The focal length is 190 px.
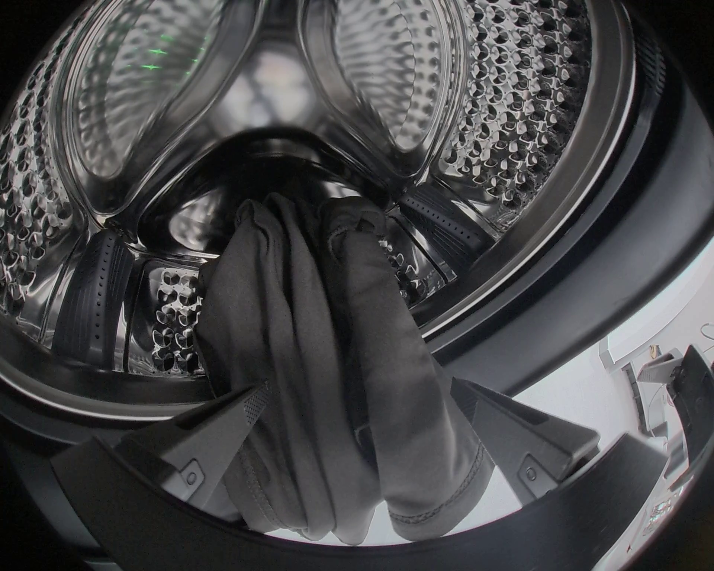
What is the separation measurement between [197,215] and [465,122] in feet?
1.276

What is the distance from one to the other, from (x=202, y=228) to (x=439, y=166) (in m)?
0.373

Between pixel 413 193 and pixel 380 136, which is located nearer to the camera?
pixel 380 136

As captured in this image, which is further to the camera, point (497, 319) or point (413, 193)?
point (413, 193)

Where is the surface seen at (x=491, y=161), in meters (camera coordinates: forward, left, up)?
(0.201, -0.184, 0.168)

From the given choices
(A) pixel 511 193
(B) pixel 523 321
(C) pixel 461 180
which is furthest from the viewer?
(C) pixel 461 180

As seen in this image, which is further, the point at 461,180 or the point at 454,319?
the point at 461,180

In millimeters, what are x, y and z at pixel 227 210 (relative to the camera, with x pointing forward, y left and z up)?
(216, 169, 99)

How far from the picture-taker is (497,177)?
0.667 ft

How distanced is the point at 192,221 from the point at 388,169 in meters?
0.289

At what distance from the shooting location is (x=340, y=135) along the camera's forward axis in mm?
200

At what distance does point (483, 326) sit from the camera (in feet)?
0.421

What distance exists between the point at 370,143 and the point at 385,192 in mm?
94

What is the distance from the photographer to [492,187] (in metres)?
0.215

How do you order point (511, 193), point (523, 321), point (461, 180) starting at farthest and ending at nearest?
1. point (461, 180)
2. point (511, 193)
3. point (523, 321)

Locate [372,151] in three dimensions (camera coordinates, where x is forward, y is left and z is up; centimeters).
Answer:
(23.8, -2.2, 18.7)

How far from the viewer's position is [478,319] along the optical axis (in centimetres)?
13.0

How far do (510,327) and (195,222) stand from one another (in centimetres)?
35.2

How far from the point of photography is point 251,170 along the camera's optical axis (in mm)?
191

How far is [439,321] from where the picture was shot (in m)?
0.144

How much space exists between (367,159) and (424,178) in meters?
0.112

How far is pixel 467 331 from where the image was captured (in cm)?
13.3

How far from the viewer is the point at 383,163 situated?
0.259 meters
